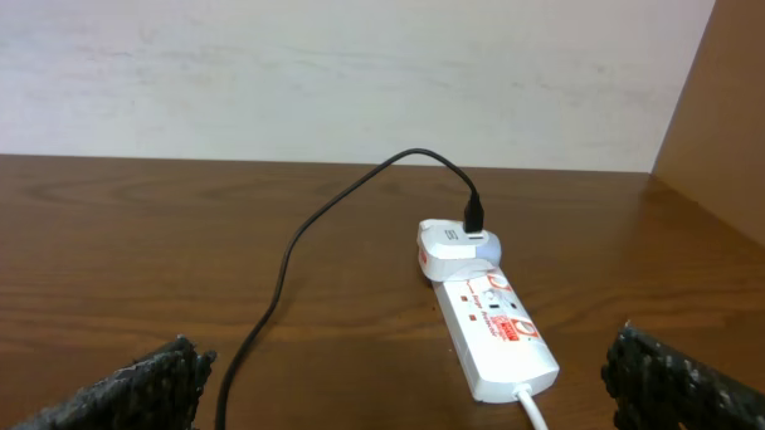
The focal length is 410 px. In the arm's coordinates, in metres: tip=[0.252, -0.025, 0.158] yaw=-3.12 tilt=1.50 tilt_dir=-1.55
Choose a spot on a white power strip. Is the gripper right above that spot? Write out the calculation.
White power strip: at (506, 358)
Spot straight below the gripper: below the image
Gap right in the image ≈ 0.090 m
Gap up in the image ≈ 0.140 m
Image right, in the arm's axes = (cos(yaw), sin(yaw)) = (cos(-3.12), sin(-3.12)) = (-1.000, -0.022)
Image up, in the arm's axes = (-sin(yaw), cos(yaw)) = (0.022, -1.000)
Move = gap right × image right + gap up × image up = 0.090 × (-1.000, -0.022) + 0.140 × (0.022, -1.000) = (-0.087, -0.142) m
Target = tip + move = (0.252, -0.025) + (-0.087, -0.142) = (0.165, -0.167) m
Length of the move = √((-0.087)² + (-0.142)²) = 0.167 m
Lined up (within 0.02 m)? 0.167 ≥ 0.02, so no
